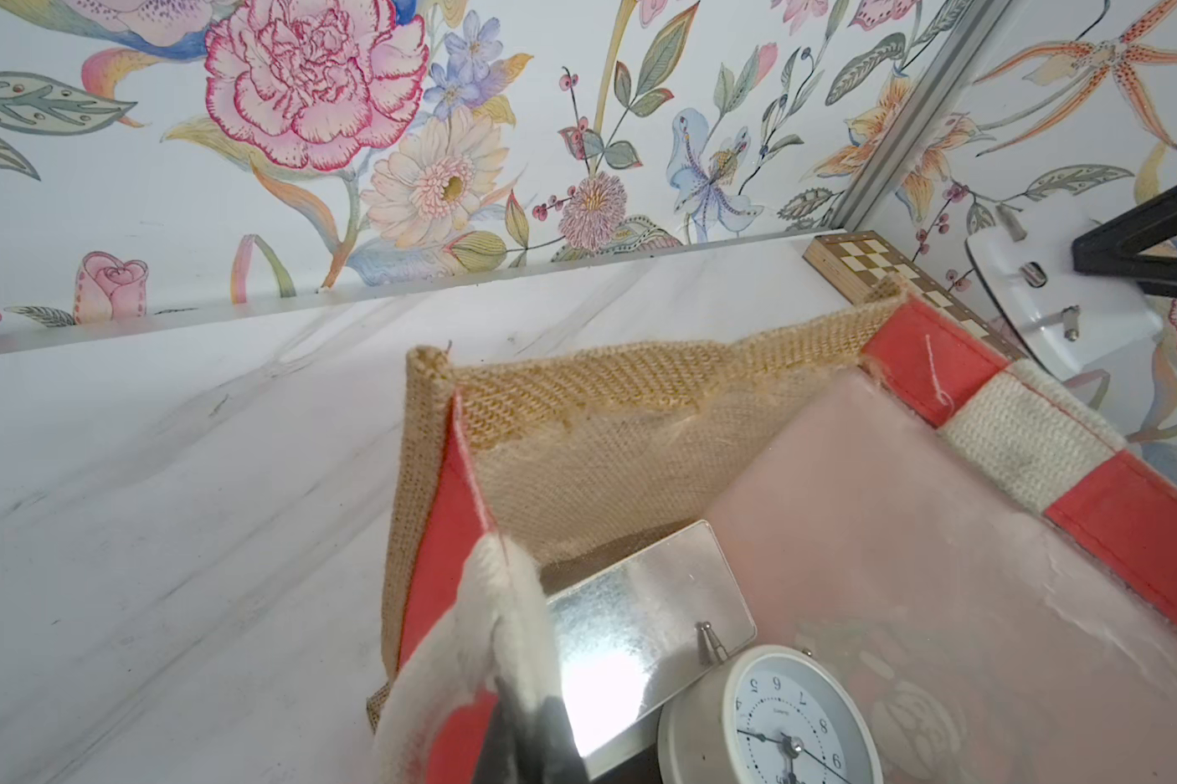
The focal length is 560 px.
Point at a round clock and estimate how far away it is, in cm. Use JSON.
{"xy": [766, 746], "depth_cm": 21.3}
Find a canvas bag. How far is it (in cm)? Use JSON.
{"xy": [587, 450], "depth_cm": 18.3}
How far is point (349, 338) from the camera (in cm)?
45.7
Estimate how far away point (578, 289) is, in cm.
57.5
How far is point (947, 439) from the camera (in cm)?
19.0
